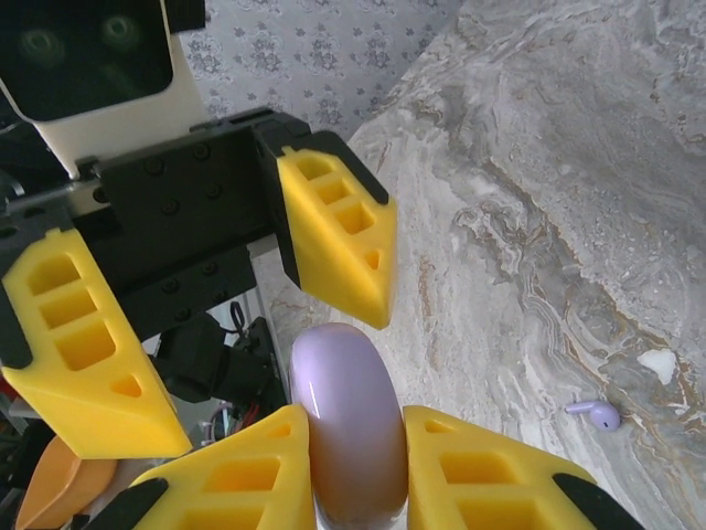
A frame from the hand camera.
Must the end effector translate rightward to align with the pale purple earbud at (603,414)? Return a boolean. True
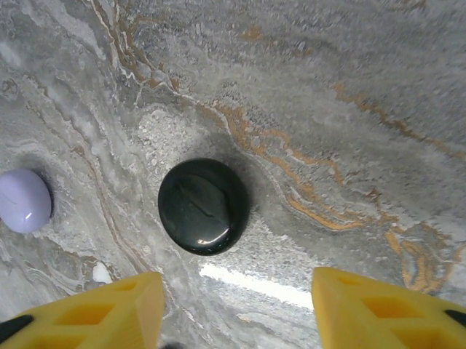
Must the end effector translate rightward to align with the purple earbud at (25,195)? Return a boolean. False
